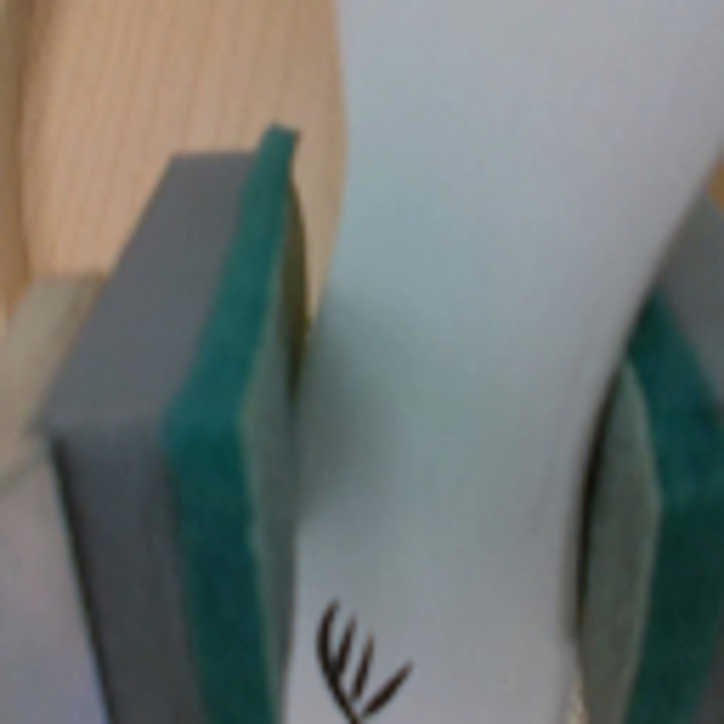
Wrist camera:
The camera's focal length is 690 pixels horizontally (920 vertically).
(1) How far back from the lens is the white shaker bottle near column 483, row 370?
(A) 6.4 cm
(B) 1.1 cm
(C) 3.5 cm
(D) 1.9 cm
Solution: A
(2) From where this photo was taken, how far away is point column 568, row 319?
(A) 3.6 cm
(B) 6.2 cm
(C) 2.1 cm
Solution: B
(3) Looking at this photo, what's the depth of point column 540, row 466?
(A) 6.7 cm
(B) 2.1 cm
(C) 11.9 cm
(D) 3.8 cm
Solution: A
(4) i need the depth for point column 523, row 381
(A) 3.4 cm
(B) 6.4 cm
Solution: B
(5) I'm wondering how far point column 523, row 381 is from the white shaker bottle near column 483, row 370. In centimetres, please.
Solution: 0.4 cm.
